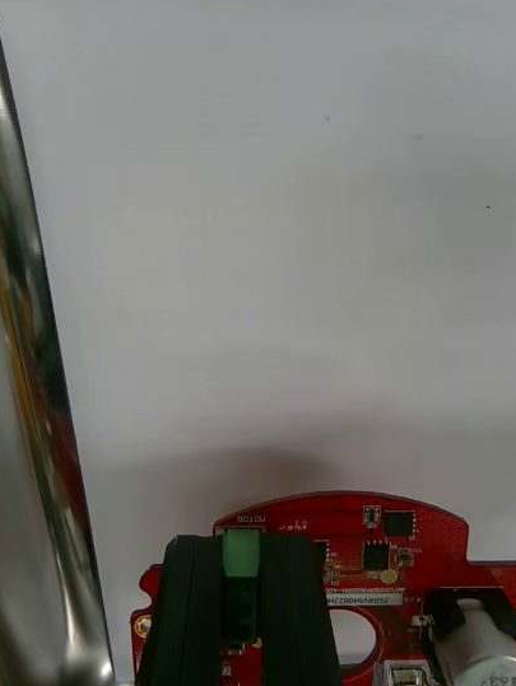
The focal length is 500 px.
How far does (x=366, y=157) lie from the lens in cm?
10.1

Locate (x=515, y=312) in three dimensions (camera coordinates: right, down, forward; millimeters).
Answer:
(61, -7, 118)

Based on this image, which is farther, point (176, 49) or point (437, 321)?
point (437, 321)

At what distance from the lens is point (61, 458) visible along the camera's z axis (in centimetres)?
12.6

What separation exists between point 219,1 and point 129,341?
0.071 m

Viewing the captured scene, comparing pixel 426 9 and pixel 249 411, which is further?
pixel 249 411

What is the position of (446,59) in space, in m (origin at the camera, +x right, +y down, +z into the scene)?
(0.036, -0.055, 0.093)

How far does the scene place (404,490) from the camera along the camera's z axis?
139 millimetres

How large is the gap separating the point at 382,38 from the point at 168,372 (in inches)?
3.27

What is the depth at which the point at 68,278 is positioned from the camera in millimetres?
107

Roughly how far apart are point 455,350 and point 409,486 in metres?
0.042

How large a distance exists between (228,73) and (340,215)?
0.118ft

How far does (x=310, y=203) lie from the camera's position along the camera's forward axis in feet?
0.341

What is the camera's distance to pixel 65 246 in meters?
0.104

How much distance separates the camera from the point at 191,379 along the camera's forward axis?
0.120 m

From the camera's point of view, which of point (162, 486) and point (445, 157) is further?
point (162, 486)

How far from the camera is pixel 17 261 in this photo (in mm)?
102
